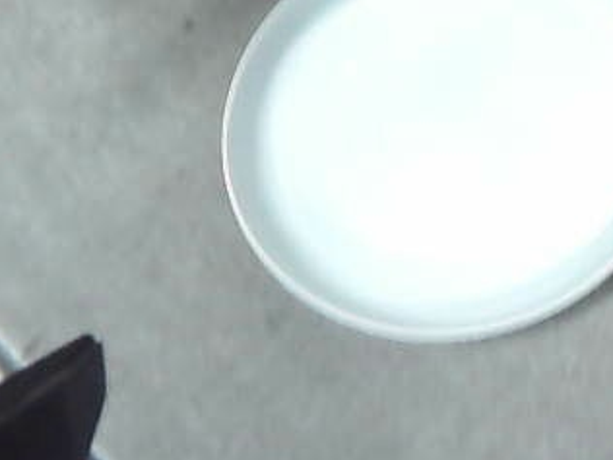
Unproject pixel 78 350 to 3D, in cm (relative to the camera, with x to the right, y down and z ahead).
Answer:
(-3.0, 1.6, 12.3)

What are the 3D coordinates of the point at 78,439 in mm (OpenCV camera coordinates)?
(-29, 27, 121)

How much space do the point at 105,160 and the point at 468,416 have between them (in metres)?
0.198

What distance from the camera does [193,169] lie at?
39.2cm

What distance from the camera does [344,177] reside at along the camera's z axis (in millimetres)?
365

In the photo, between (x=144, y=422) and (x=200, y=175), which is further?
(x=200, y=175)

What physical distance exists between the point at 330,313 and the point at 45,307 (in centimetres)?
12.9

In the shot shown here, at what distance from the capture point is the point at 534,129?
1.144 ft

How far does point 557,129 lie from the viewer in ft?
1.135

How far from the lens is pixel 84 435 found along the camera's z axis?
123 millimetres

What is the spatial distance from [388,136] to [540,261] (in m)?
0.083

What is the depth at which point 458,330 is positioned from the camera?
319 millimetres

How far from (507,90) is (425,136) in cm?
4.0

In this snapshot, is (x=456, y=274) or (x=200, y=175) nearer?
(x=456, y=274)

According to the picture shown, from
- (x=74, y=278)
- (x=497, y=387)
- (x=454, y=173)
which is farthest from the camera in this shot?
(x=74, y=278)

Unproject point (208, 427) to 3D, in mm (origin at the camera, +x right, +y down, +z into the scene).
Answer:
(-37, 75, 349)

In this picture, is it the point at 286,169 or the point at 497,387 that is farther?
the point at 286,169

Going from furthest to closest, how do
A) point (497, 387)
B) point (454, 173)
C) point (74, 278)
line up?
1. point (74, 278)
2. point (454, 173)
3. point (497, 387)

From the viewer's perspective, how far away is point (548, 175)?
340 mm

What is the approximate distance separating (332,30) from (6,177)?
163 mm

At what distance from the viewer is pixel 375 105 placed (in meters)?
0.373

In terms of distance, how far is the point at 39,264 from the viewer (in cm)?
39.5
